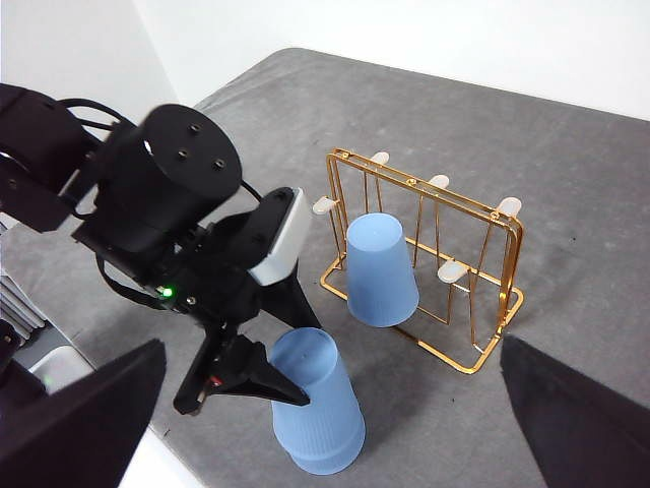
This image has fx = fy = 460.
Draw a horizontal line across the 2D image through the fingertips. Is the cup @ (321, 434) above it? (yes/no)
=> No
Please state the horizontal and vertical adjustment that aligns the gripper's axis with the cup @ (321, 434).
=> 0.010 m to the left / 0.212 m down
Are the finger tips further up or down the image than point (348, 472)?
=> Up
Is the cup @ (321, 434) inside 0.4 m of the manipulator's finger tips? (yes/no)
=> Yes
